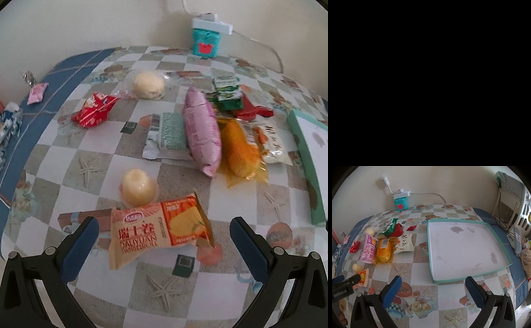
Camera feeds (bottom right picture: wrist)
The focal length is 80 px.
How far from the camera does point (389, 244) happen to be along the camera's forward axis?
21.5cm

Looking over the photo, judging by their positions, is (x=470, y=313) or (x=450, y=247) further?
(x=450, y=247)

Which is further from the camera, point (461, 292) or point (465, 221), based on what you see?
point (465, 221)

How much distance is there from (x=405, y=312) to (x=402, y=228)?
30.4 cm

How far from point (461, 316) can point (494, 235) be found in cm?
33.9

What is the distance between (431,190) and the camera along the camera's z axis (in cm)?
38.6

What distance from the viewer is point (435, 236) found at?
0.865 feet

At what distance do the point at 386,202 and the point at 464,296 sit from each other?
0.710 metres

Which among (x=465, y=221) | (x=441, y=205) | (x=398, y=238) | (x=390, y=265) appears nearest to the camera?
(x=390, y=265)

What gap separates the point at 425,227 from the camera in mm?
300

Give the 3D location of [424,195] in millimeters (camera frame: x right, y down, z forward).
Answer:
(-55, -404, 412)

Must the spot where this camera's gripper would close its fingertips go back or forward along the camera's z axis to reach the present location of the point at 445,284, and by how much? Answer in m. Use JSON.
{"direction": "forward", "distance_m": 0.044}

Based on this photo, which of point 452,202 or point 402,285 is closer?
point 402,285

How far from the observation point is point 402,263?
20.8 cm

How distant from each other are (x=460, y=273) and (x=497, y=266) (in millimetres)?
147

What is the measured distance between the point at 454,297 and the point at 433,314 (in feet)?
0.206

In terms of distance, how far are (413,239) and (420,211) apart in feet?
0.779

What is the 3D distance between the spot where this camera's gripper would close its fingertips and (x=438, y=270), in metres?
0.066

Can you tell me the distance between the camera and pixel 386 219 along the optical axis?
14.43 inches

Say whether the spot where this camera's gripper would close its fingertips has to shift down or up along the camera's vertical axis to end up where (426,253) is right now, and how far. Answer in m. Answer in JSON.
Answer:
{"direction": "up", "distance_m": 0.039}

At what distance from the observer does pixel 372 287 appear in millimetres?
158

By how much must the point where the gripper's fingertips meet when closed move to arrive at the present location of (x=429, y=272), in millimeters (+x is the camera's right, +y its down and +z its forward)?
(-9, 10, 63)

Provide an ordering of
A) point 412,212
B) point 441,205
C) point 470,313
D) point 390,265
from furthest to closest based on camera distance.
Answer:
point 441,205
point 412,212
point 390,265
point 470,313

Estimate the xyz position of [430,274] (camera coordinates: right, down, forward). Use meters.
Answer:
(-0.006, 0.052, 0.189)

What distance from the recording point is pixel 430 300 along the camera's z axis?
15.2 cm

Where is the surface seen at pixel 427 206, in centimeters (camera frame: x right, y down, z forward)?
(-3.5, -31.0, 43.6)

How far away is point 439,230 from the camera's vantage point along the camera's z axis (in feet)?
0.928
